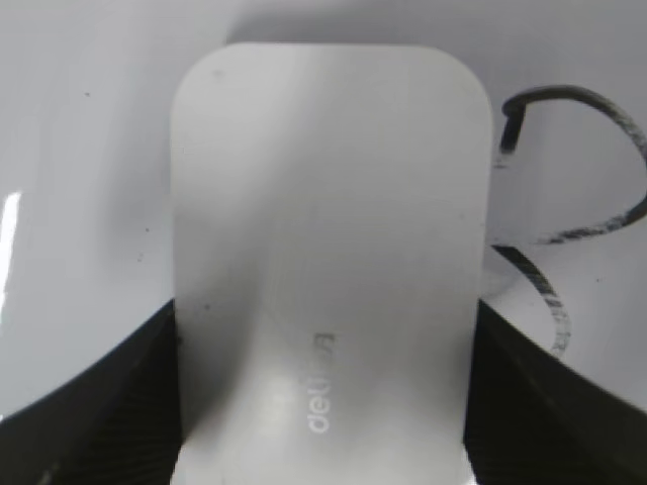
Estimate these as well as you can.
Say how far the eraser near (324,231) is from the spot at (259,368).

3 cm

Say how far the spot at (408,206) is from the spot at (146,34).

8 cm

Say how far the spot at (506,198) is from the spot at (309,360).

7 cm

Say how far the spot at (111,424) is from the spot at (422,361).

6 cm

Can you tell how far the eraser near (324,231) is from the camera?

10 cm

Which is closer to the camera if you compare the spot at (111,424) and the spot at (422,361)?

The spot at (111,424)

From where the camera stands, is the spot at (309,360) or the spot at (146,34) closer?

The spot at (309,360)

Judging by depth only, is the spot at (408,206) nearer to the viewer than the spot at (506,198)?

Yes

